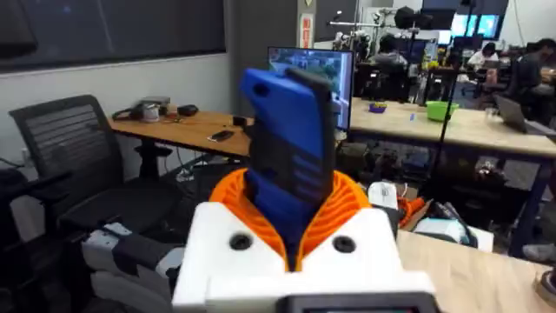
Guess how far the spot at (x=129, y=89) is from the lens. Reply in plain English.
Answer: From where the picture was taken, the spot at (x=129, y=89) is about 7.1 feet away.
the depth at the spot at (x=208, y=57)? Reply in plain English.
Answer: The depth at the spot at (x=208, y=57) is 9.0 feet.
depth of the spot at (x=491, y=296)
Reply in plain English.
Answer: From the viewpoint of this photo, the spot at (x=491, y=296) is 2.2 feet away.
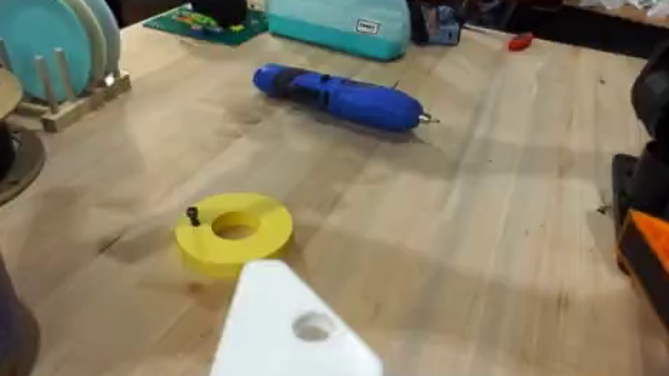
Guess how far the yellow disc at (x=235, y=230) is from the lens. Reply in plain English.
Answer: From where the picture was taken, the yellow disc at (x=235, y=230) is about 1.4 feet away.
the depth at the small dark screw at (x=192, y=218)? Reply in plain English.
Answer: The depth at the small dark screw at (x=192, y=218) is 1.3 feet.
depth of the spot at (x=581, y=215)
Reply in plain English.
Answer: From the viewpoint of this photo, the spot at (x=581, y=215) is 1.6 feet away.
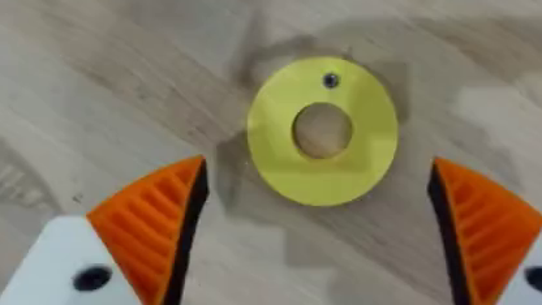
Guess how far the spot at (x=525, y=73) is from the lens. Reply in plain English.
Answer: From where the picture was taken, the spot at (x=525, y=73) is about 0.9 feet away.
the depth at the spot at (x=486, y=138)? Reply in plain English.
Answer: The depth at the spot at (x=486, y=138) is 0.9 feet.
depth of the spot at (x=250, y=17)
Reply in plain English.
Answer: From the viewpoint of this photo, the spot at (x=250, y=17) is 0.9 feet away.
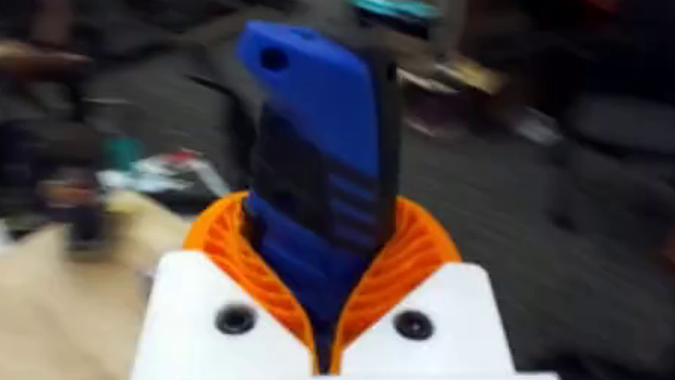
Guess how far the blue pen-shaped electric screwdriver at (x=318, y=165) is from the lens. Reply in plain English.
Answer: From where the picture was taken, the blue pen-shaped electric screwdriver at (x=318, y=165) is about 0.5 feet away.
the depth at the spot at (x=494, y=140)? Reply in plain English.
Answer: The depth at the spot at (x=494, y=140) is 10.7 feet.
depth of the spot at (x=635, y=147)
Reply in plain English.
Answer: From the viewpoint of this photo, the spot at (x=635, y=147) is 7.6 feet away.
